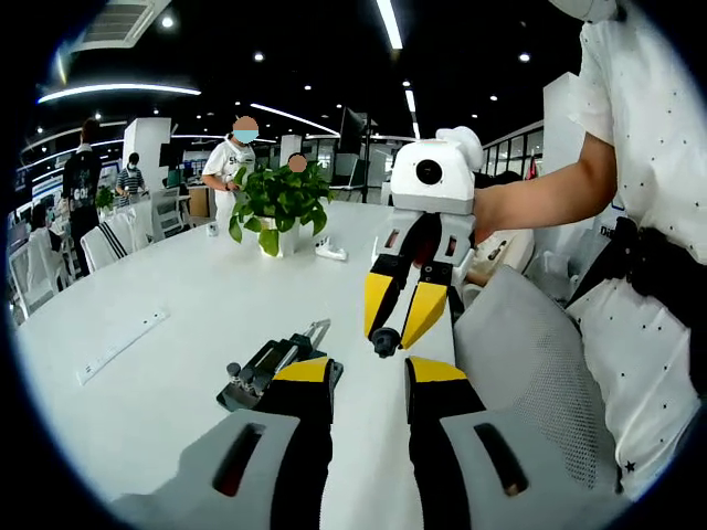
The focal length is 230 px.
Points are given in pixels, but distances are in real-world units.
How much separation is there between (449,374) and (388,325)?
1.121 feet

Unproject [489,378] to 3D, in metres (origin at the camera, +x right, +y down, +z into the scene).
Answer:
(0.190, 0.179, 0.273)

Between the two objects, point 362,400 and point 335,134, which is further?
point 335,134

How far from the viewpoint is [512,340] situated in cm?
27.1

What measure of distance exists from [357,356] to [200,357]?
0.869 ft

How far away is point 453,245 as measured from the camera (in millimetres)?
186

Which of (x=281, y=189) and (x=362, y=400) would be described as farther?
(x=281, y=189)

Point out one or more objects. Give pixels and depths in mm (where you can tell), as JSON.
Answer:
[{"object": "grey mesh chair", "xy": [529, 352]}, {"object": "stopper", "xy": [386, 343], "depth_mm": 139}, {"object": "vise", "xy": [270, 369], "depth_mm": 248}]

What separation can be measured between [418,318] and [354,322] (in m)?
0.286

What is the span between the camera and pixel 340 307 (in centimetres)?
46.2

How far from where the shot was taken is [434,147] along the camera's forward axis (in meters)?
0.172

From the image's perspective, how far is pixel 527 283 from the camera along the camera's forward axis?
0.928 ft

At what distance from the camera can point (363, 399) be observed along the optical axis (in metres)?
0.269

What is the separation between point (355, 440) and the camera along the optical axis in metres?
0.213

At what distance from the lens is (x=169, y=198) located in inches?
72.85

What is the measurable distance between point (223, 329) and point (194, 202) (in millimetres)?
3962

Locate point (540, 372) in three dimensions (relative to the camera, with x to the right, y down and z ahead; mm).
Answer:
(217, 140, 194)
